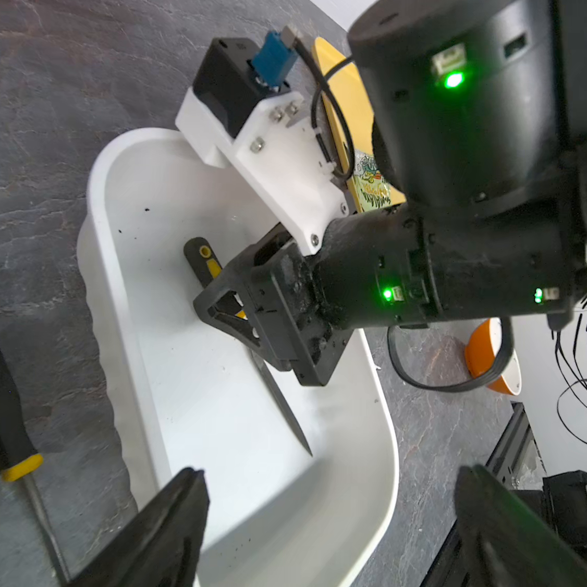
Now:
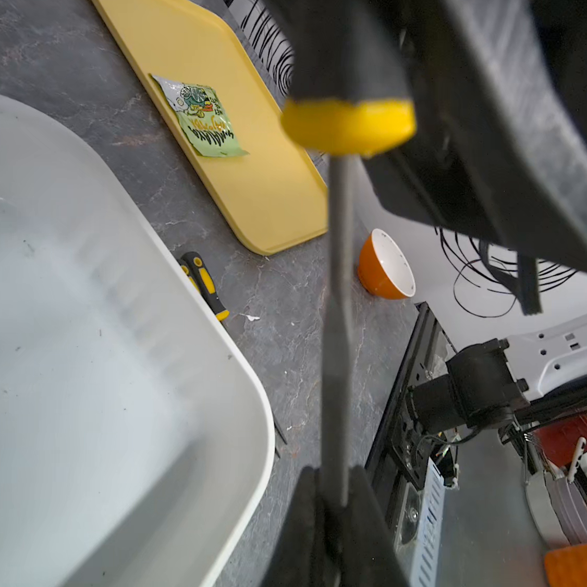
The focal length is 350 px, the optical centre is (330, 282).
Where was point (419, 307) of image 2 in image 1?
[514, 406]
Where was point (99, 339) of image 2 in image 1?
hidden
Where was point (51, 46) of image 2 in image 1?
hidden
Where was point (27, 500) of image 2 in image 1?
[219, 455]
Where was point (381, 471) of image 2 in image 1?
[453, 562]
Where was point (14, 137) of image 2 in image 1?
hidden
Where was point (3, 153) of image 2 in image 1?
hidden
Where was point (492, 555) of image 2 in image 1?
out of view
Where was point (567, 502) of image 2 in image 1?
out of view
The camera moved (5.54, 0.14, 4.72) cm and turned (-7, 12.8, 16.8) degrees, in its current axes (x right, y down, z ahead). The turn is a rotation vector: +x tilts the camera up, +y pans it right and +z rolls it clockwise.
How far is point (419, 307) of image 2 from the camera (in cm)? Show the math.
Same point in image 1: (514, 406)
Lens distortion: small, but non-square pixels can throw off triangulation
Estimated depth ≈ 74.1 cm
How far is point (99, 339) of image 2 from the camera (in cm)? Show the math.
Same point in image 1: hidden, so can't triangulate
Estimated depth ≈ 22.1 cm
